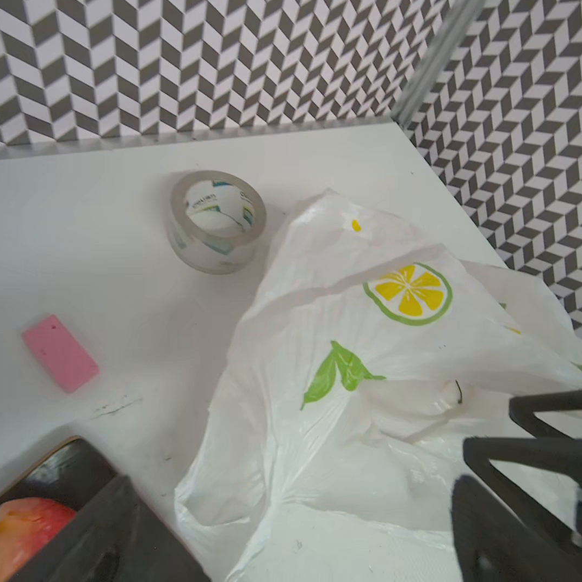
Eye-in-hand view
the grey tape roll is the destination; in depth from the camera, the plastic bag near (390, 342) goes farther
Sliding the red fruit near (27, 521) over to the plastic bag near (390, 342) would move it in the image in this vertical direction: up.
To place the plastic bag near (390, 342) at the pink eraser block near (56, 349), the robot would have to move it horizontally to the left in the image.
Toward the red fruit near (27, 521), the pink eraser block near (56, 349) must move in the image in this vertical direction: down.
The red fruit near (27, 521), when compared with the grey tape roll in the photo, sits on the left.
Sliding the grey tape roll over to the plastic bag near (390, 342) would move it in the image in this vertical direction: down.
